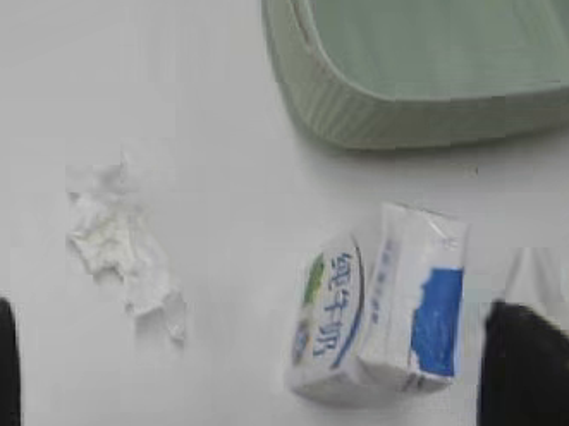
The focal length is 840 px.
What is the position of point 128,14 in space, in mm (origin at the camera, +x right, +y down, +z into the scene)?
(-88, -111, 462)

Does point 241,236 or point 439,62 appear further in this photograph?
point 439,62

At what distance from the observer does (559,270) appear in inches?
18.05

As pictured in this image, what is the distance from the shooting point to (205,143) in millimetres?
446

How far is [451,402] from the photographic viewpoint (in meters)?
0.43

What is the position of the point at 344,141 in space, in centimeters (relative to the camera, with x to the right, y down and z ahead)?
(3.1, -3.7, 43.2)

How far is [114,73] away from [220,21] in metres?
0.07

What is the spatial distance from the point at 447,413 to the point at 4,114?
0.27m

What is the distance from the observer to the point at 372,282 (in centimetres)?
33.3

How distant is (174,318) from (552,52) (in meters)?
0.28

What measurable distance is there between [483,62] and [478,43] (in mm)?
13

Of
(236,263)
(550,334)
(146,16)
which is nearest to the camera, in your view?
(550,334)

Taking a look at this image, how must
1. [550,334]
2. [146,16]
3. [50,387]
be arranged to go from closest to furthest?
[550,334] < [50,387] < [146,16]

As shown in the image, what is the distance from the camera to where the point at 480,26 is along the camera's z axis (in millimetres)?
506

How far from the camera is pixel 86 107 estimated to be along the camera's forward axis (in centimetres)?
43.8

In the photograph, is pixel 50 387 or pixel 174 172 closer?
pixel 50 387

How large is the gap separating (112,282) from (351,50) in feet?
0.62

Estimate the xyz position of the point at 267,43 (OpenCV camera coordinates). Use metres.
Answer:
(-0.010, -0.096, 0.474)

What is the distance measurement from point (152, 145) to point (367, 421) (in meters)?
0.17

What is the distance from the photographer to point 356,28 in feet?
1.60

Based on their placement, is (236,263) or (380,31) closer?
(236,263)

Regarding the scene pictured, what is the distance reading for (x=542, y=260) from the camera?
457 millimetres

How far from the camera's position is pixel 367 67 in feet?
1.57
